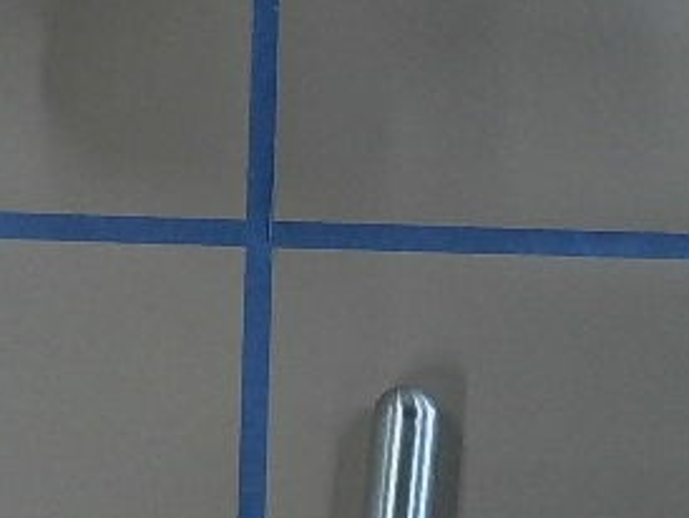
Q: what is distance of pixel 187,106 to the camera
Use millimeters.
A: Around 433 millimeters.
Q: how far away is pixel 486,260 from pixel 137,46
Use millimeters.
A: Around 150 millimeters.
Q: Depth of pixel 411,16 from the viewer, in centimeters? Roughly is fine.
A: Around 44 centimeters.
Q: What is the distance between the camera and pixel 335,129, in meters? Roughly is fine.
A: Around 0.43 meters.
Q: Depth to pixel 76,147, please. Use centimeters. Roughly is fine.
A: Around 43 centimeters.
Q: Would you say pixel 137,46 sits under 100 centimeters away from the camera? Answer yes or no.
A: Yes.
